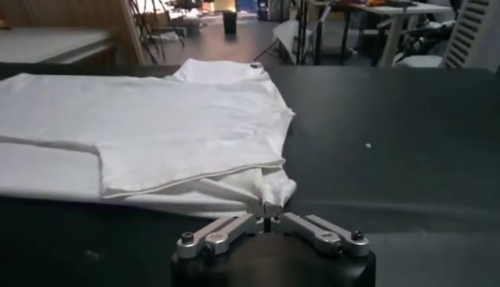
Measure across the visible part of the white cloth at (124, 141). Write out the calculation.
True size ≈ 32.2 cm
Edges: (38, 144), (284, 136)
Size in the image = √((284 - 38)² + (144 - 136)²) = 246 px
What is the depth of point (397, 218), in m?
0.231
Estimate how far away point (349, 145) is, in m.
0.327
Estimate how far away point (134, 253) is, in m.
0.212
